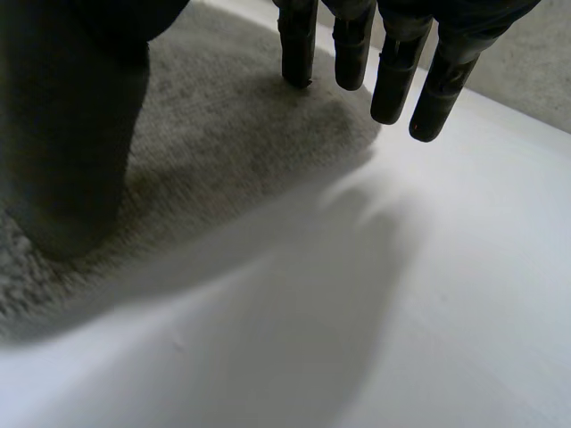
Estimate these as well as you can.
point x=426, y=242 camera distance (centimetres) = 31
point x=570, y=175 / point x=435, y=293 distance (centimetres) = 33
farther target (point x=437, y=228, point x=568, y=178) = point x=568, y=178
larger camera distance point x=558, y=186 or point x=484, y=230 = point x=558, y=186
